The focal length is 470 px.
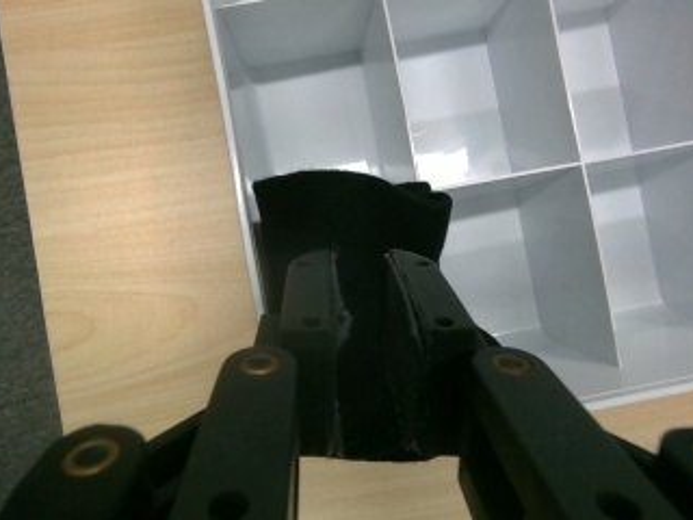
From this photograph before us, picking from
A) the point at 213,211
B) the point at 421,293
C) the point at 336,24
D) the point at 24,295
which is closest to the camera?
the point at 421,293

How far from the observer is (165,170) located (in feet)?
0.71

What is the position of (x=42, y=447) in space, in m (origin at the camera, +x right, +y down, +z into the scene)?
(-0.581, 0.358, 0.853)

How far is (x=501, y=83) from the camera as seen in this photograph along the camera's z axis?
225 millimetres

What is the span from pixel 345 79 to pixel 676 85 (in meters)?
0.14

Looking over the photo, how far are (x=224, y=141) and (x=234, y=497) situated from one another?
0.19m

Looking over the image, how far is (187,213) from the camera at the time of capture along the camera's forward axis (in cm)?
21.7

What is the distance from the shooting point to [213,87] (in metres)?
0.22

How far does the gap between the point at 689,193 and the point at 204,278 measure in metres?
0.22

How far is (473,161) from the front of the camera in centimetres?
23.0

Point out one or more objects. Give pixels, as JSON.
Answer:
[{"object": "cloth", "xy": [347, 217]}]

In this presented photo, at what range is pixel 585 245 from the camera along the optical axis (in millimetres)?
183

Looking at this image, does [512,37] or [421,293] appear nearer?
[421,293]

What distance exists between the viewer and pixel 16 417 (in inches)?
33.33

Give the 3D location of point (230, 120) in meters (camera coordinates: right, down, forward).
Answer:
(-0.035, -0.043, 0.141)

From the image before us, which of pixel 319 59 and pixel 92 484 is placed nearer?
pixel 92 484

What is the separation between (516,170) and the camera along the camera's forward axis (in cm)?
22.4

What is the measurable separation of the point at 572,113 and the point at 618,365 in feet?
0.30
